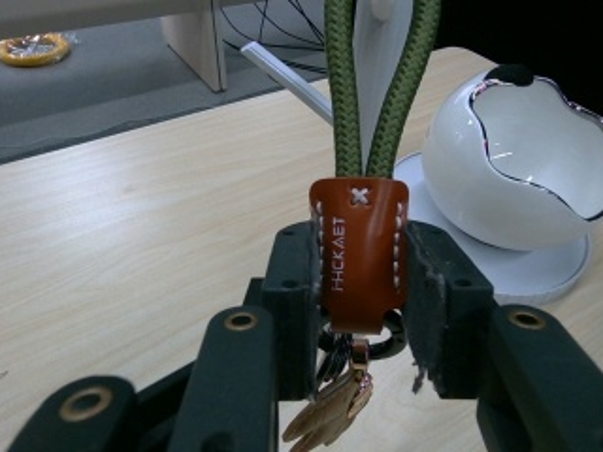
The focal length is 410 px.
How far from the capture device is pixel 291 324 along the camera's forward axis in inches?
2.85

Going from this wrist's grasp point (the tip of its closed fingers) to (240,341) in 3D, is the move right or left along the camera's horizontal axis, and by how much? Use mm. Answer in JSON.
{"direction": "left", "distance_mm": 26}

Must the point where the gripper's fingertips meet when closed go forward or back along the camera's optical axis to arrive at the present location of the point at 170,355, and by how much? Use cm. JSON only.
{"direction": "forward", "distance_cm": 13.6}

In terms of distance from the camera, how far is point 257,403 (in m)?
0.052

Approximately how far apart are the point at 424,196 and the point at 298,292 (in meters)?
0.285

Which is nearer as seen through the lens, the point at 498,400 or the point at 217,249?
the point at 498,400

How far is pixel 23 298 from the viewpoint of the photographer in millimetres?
273

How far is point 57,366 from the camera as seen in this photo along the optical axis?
0.242m

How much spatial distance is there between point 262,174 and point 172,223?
0.299 ft

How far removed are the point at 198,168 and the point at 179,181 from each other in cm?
2.3

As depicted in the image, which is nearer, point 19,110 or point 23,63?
point 19,110

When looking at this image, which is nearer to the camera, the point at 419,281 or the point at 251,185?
the point at 419,281

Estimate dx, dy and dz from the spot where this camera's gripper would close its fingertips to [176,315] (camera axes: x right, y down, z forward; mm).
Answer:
(-96, 50, 155)

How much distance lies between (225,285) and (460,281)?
23.1cm

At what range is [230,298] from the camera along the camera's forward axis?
0.910 ft

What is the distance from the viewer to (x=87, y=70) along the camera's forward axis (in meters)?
1.809

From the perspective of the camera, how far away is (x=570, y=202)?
28.8 centimetres

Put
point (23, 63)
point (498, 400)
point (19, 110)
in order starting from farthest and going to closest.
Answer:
point (23, 63) > point (19, 110) > point (498, 400)

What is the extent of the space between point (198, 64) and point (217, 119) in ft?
4.948

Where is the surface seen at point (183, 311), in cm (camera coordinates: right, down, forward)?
(-7.6, 5.6, 27.0)

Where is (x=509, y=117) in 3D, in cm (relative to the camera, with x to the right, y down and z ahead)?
(16.1, -8.4, 30.6)

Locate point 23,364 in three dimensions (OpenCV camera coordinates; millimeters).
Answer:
(-158, 79, 242)

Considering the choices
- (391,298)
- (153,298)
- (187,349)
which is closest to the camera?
(391,298)

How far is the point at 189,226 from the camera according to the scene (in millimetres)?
322

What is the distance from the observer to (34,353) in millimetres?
247

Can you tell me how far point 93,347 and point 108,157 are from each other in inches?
7.56

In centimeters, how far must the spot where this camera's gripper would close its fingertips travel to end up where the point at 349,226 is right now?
2.8
